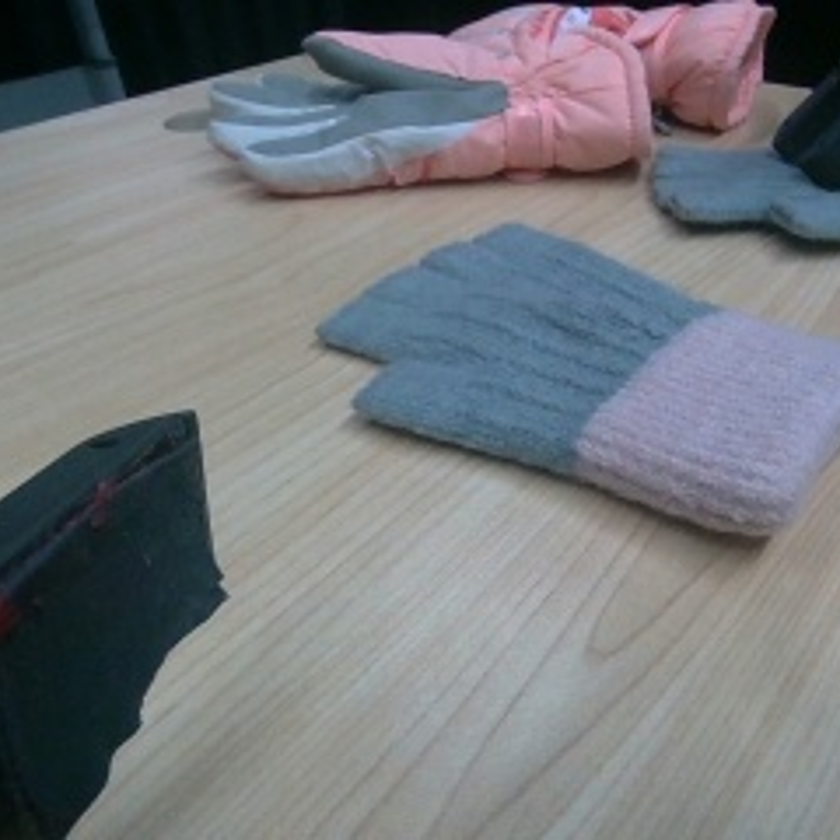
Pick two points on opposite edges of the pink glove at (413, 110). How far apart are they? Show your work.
Physical size: about 21.2 cm
Endpoints: (214, 113), (648, 107)
Size in the image = sqrt((648 - 214)^2 + (113 - 107)^2) = 434 px
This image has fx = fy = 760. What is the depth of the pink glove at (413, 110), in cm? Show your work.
Distance = focal length * physical size / size in the image = 760 * 21.2 / 434 = 37.1 cm
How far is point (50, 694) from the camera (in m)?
0.07
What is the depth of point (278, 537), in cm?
17.9
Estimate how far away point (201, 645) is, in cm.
15.5
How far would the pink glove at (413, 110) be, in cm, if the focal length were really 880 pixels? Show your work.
Distance = focal length * physical size / size in the image = 880 * 21.2 / 434 = 43.0 cm
